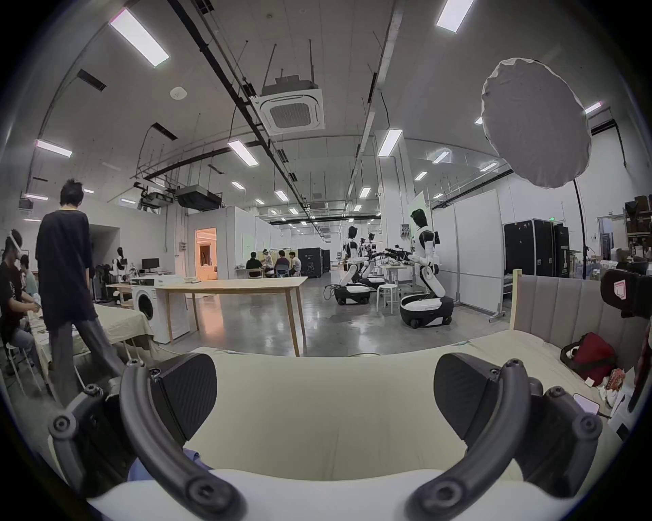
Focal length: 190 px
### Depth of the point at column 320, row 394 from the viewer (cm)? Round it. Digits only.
61

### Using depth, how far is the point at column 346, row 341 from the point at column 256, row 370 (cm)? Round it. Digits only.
154

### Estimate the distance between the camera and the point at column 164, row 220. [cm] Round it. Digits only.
575

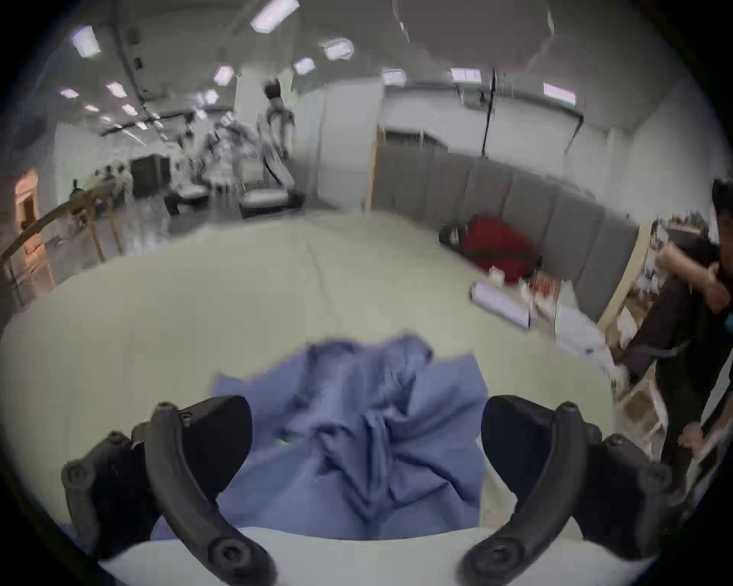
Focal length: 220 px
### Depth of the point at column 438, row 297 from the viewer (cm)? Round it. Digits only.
46

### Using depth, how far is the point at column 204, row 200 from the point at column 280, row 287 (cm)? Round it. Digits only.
323

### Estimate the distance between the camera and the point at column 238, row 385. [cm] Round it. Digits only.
21

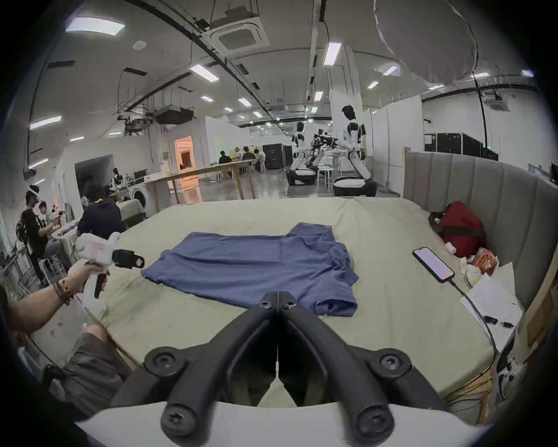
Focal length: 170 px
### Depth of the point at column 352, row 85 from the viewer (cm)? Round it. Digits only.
405

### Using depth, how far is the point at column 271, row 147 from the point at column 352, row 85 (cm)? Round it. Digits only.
476

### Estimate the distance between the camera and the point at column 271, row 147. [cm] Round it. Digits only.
765

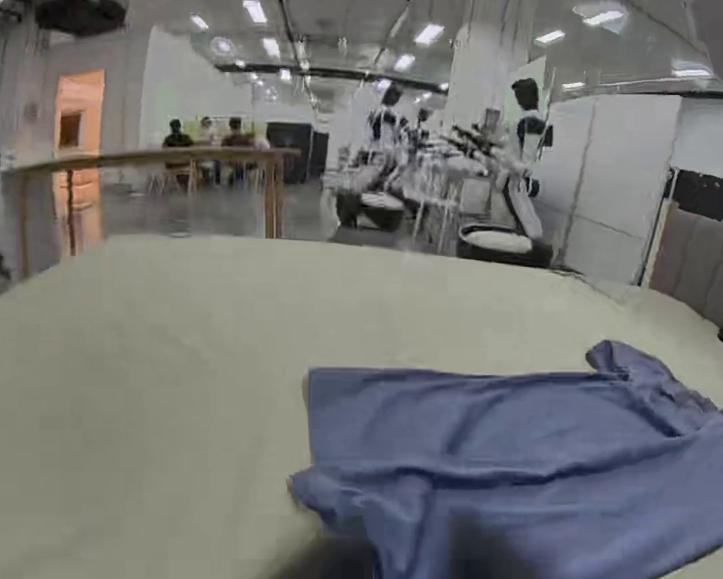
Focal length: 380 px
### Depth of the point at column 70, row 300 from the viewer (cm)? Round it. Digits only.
62

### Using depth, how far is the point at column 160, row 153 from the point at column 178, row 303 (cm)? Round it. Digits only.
141

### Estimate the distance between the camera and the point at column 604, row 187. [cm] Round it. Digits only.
288

